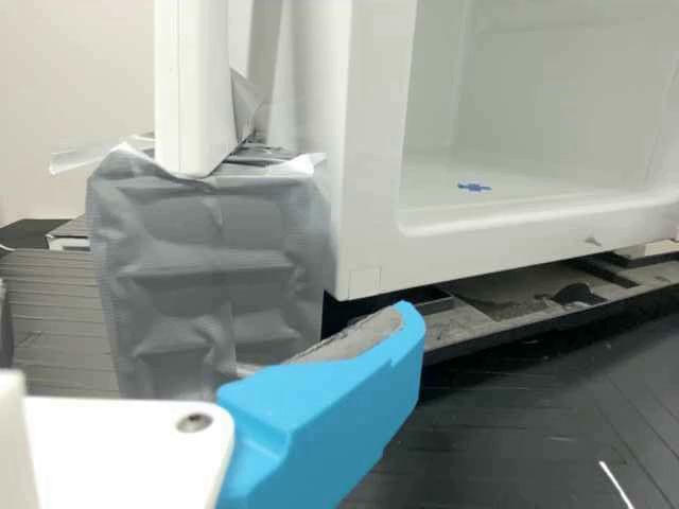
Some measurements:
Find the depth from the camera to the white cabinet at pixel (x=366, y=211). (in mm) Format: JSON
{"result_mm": 230}
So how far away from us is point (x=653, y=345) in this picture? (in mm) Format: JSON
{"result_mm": 289}
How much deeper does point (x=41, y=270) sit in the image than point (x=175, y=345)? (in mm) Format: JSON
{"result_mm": 164}
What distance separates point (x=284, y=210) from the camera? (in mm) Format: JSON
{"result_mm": 197}
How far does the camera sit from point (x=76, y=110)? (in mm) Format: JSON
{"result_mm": 899}
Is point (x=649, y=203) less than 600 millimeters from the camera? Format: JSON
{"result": true}
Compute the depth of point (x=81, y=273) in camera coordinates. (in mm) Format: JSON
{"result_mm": 367}
